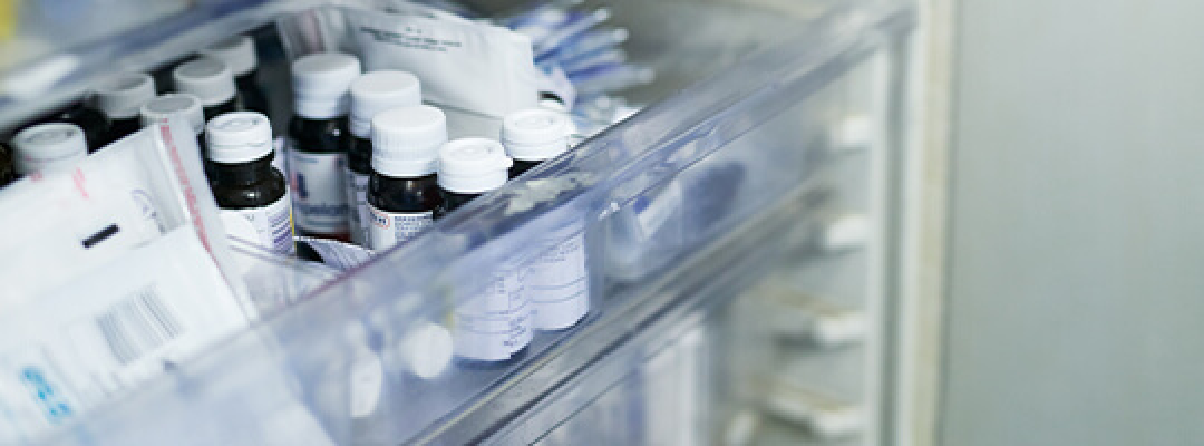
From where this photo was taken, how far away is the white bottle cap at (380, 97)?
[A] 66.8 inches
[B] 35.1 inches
[B]
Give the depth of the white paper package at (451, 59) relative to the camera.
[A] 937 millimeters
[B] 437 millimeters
[A]
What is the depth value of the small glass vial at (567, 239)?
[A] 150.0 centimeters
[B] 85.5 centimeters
[B]
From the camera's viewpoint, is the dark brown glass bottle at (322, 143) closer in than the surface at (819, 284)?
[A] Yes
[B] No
[A]
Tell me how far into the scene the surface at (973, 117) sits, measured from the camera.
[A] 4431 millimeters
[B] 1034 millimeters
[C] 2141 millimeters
[B]
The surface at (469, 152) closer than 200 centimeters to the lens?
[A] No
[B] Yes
[B]
